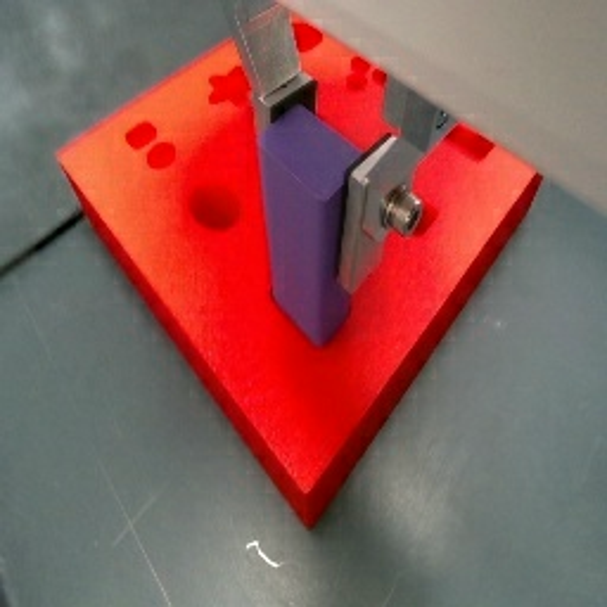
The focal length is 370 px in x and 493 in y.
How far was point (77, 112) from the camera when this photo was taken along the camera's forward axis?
27.4 centimetres

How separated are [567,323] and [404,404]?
112 mm

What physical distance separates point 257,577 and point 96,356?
139 millimetres

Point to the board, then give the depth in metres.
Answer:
[214, 309], 0.177 metres

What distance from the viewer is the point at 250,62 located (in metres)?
0.112

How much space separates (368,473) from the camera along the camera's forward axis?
18.9 cm

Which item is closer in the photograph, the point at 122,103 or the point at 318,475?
the point at 318,475

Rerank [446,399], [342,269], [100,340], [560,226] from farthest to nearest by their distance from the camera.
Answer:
[560,226], [100,340], [446,399], [342,269]

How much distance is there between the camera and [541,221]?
0.261 metres

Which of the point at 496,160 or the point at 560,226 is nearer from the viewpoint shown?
the point at 496,160

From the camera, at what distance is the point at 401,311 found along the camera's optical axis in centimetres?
17.2

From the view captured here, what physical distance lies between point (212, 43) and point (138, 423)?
0.827 feet

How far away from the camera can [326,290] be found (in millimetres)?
134

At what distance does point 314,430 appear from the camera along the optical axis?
149 millimetres

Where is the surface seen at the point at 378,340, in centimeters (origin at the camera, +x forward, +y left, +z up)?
(16.6, -3.6, -1.1)

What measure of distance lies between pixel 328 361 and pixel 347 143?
73mm

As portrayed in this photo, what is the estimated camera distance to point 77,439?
0.203 meters

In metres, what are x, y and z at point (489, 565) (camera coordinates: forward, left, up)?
(0.168, -0.088, -0.089)
